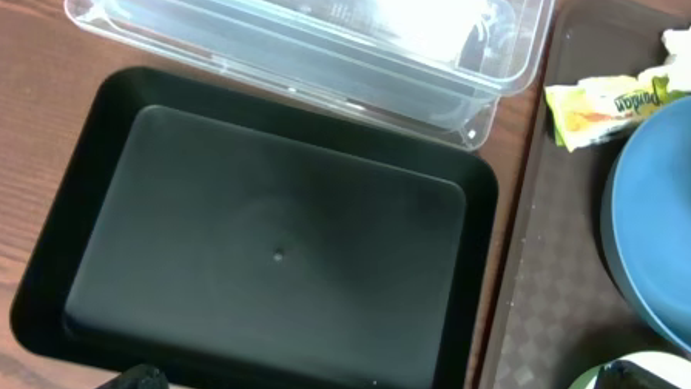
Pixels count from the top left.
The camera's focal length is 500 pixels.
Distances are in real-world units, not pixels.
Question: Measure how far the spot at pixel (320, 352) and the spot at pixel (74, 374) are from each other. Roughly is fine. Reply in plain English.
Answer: Measured in 3D, the distance from the spot at pixel (320, 352) to the spot at pixel (74, 374) is 15 cm.

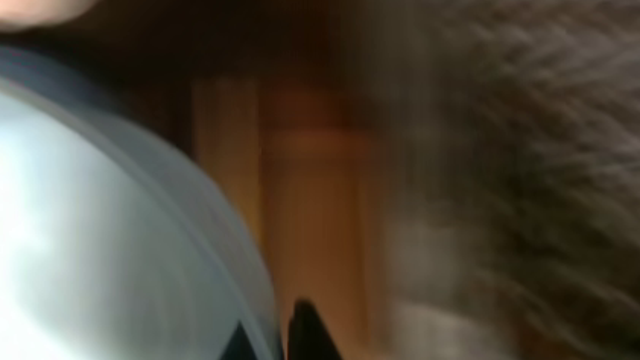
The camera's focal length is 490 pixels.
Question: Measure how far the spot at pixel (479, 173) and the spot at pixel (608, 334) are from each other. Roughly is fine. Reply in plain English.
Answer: Measured in 3D, the distance from the spot at pixel (479, 173) to the spot at pixel (608, 334) is 12 cm.

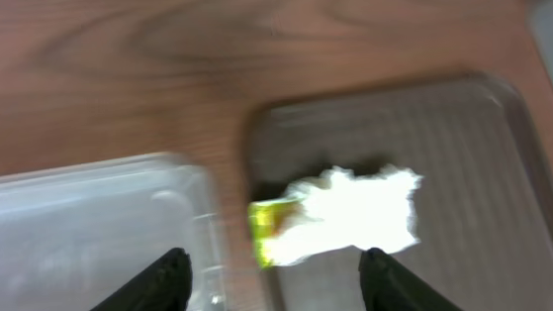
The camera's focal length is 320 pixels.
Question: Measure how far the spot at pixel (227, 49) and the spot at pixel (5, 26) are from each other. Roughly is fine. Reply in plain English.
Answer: Measured in 3D, the distance from the spot at pixel (227, 49) to the spot at pixel (5, 26) is 21 cm.

